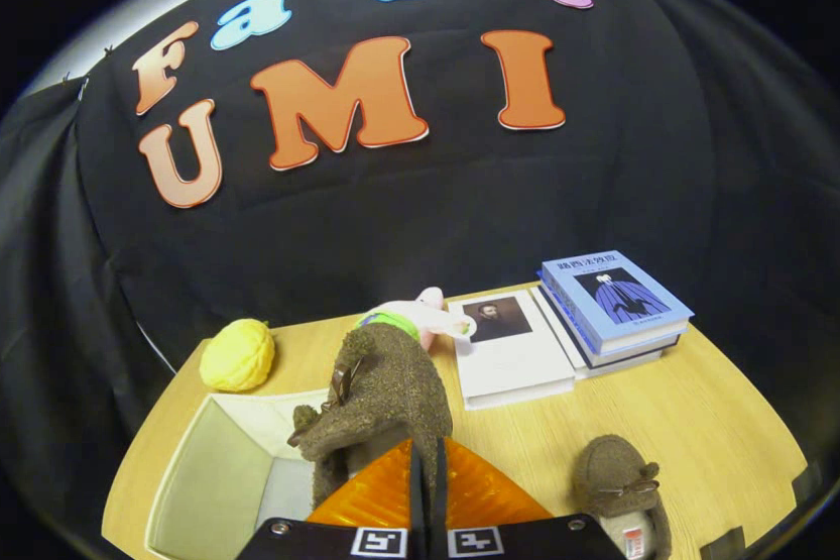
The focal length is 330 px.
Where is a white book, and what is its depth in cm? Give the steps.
Pixel: (509, 350)
Opposite edges: (455, 356), (557, 338)
Span in pixels = sqrt((557 - 455)^2 + (356 - 338)^2) = 104 px
True span ≈ 16.0 cm
Distance = focal length * true span / span in pixels = 330 * 16.0 / 104 = 50.8 cm
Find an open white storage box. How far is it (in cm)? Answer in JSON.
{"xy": [219, 481], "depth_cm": 26.7}
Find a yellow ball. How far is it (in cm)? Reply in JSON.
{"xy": [238, 354], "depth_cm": 54.0}
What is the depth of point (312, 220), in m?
0.715
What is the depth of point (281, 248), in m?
0.750
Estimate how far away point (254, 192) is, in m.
0.665
